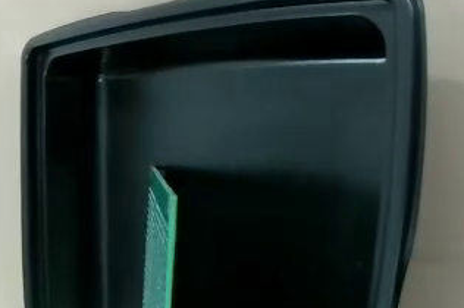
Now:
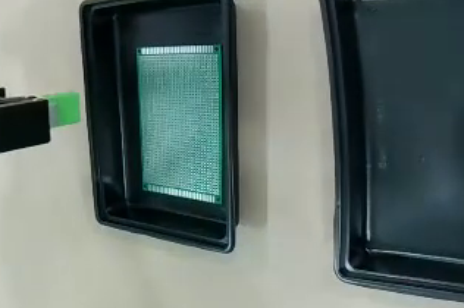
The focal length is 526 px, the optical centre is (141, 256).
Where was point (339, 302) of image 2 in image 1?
out of view
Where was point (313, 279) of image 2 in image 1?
out of view
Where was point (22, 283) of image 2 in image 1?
out of view
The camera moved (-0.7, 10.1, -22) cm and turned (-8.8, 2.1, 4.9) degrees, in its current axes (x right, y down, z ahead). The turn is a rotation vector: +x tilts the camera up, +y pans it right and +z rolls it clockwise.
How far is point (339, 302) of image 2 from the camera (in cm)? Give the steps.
Match in image 1: out of view, so can't triangulate
Depth ≈ 35.7 cm
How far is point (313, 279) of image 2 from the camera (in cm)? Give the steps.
Match in image 1: out of view, so can't triangulate
Depth ≈ 36.7 cm
